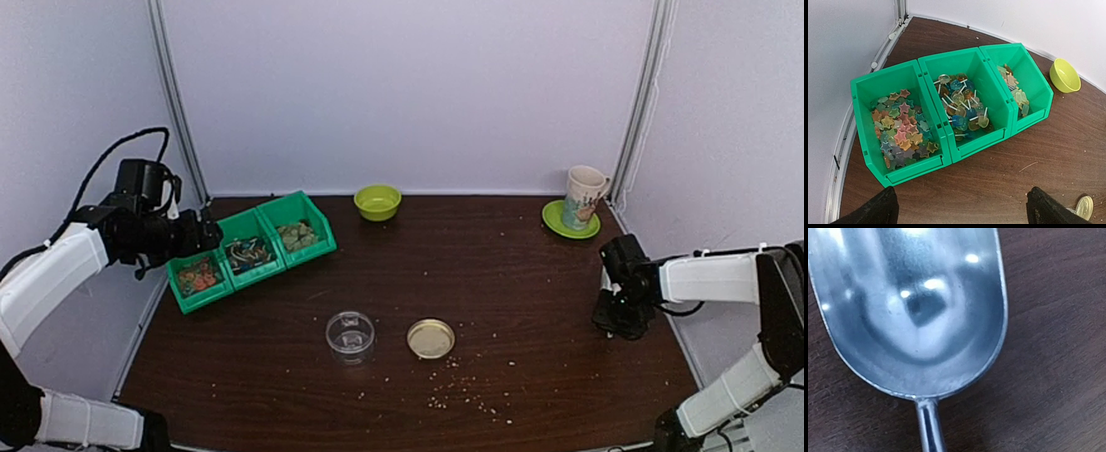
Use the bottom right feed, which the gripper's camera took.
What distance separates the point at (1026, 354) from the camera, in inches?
4.3 in.

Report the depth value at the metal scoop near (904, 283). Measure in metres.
0.095 m.

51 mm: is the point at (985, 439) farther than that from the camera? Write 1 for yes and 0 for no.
1

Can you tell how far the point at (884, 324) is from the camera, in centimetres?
9.3 cm.

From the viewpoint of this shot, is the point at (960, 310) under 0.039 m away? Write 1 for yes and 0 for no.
0

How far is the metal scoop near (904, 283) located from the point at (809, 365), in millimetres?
59 mm.

